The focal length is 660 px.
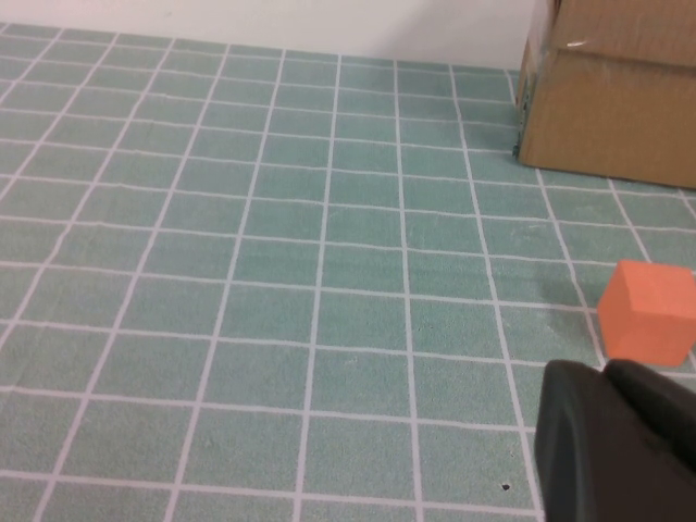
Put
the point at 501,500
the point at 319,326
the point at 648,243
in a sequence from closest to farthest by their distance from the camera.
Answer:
the point at 501,500
the point at 319,326
the point at 648,243

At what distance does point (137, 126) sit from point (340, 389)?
0.28 m

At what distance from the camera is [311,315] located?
346 millimetres

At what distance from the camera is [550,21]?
0.42 m

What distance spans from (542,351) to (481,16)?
1.152 feet

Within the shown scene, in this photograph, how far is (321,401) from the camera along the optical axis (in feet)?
1.00

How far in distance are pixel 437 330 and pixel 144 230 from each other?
182mm

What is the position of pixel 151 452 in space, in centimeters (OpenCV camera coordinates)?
(-8.1, 7.5, 28.0)

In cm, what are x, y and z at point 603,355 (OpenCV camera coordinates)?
(13.2, 4.1, 34.0)

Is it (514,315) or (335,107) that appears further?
(335,107)

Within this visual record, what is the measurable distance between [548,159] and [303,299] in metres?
0.22

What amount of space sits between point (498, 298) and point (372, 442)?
0.398 feet

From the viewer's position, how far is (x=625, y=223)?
0.43 m

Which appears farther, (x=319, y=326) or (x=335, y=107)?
(x=335, y=107)

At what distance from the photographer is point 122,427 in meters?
0.29

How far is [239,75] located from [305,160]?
0.14 m

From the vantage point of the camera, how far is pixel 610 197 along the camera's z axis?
45.2 cm

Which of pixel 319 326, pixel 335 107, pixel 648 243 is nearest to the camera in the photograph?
pixel 319 326

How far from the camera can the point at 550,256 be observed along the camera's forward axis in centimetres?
39.9

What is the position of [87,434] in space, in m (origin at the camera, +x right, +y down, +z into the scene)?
(-0.110, 0.068, 0.285)

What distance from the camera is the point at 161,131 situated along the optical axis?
0.48 metres

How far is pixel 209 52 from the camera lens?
578 millimetres

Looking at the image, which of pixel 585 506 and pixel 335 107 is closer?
pixel 585 506
